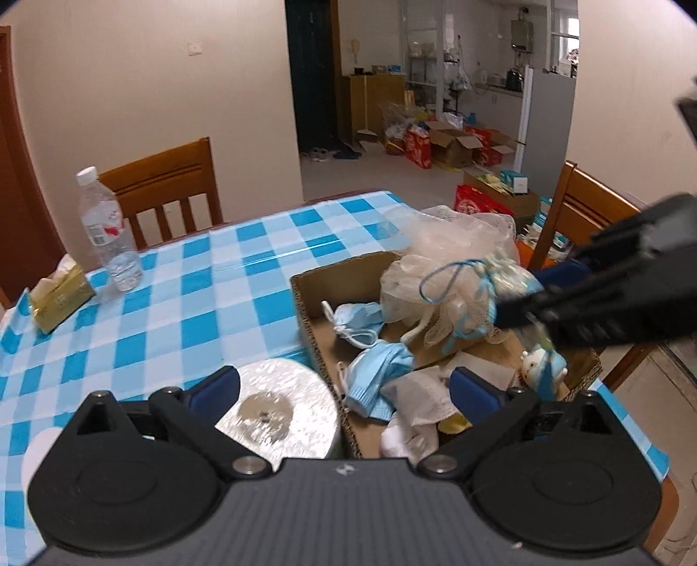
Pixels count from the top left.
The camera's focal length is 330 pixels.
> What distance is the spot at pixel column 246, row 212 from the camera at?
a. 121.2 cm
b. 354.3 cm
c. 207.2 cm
c.
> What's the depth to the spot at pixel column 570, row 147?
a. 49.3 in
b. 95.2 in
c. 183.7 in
a.
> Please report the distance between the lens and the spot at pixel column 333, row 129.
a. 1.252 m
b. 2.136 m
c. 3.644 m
c.
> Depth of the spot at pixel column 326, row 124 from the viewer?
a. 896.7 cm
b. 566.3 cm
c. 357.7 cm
c.
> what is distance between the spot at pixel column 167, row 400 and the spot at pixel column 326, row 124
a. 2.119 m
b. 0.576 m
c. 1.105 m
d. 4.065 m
d.
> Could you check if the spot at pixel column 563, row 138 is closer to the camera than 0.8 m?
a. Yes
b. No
b.
